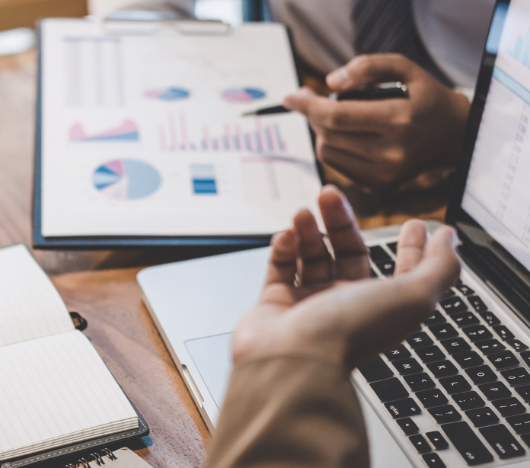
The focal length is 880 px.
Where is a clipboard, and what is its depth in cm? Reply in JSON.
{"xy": [146, 238], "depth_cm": 61.5}
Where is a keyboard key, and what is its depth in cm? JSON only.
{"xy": [502, 441], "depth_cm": 49.4}
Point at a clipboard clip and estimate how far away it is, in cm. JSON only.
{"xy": [160, 24], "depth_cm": 80.9}
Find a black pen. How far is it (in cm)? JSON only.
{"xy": [351, 95], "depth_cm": 68.3}
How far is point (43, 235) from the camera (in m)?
0.604
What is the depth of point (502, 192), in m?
0.567
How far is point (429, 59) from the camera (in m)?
0.820
